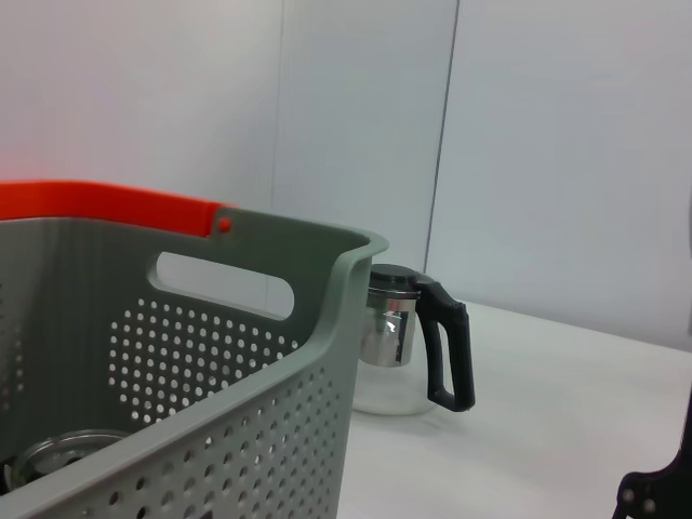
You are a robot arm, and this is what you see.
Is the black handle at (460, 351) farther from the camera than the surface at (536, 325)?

No.

